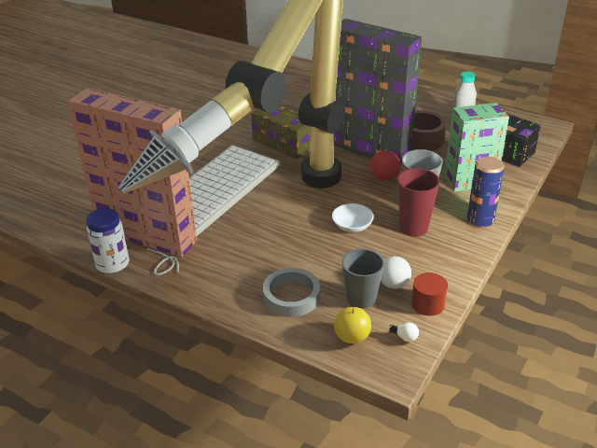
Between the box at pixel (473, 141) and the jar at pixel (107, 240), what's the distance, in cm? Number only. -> 72
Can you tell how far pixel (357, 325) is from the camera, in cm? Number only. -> 117
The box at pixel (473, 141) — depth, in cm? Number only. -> 146
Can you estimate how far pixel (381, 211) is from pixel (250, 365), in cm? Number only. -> 75
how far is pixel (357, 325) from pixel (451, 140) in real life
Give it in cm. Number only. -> 52
